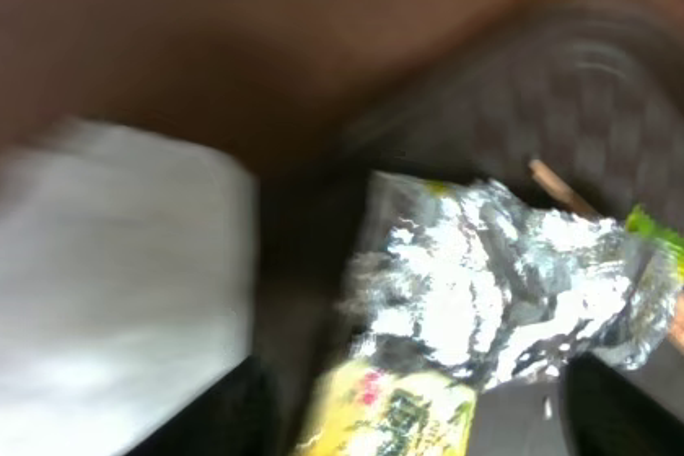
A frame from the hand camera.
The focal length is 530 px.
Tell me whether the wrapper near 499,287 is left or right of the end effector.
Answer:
Right
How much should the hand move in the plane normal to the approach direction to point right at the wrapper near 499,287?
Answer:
Right 2 centimeters and down 2 centimeters
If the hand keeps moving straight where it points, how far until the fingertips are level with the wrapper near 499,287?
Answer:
6 centimeters
